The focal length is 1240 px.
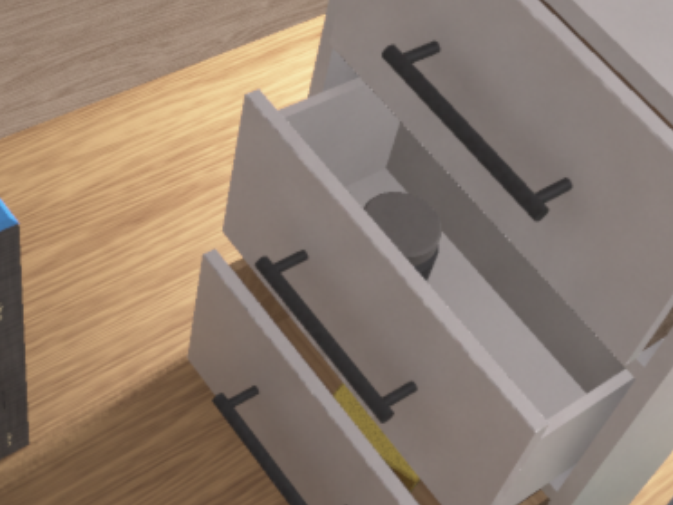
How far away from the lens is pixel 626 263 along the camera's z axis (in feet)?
2.288

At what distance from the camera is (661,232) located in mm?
665

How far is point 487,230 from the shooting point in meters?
0.944

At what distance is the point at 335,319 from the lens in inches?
34.02

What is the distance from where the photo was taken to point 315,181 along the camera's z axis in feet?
2.656

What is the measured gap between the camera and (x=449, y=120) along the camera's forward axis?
0.722 meters
